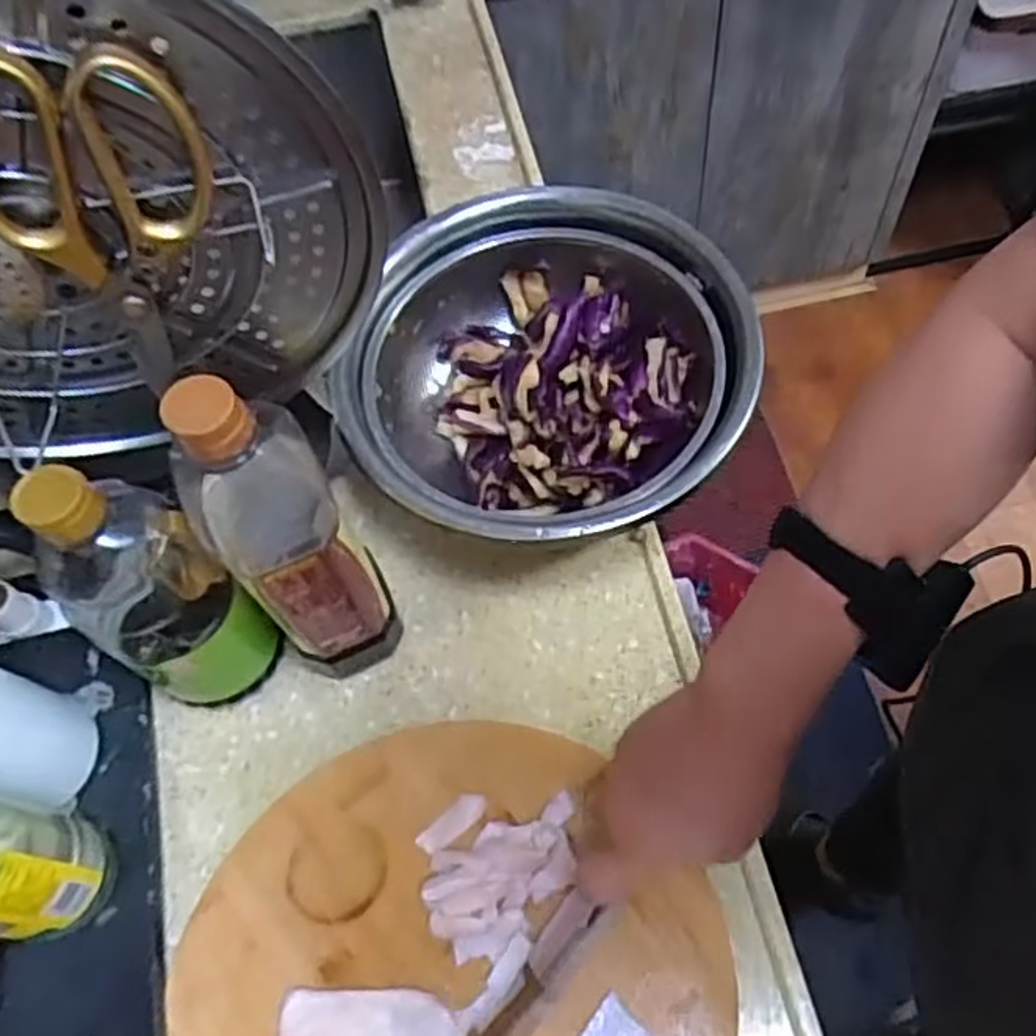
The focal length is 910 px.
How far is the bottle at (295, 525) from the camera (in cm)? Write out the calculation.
Edges: (190, 374), (353, 672)
Real size ≈ 19.6 cm
Size in the image = √((353 − 190)² + (672 − 374)²) = 340 px
Depth = focal length × real size ÷ size in the image = 910 × 19.6 ÷ 340 = 52.5 cm
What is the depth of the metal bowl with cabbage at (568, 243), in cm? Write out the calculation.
Edges: (317, 390), (760, 390)
Real size ≈ 32.9 cm
Size in the image = 760 − 317 = 443 px
Depth = focal length × real size ÷ size in the image = 910 × 32.9 ÷ 443 = 67.6 cm
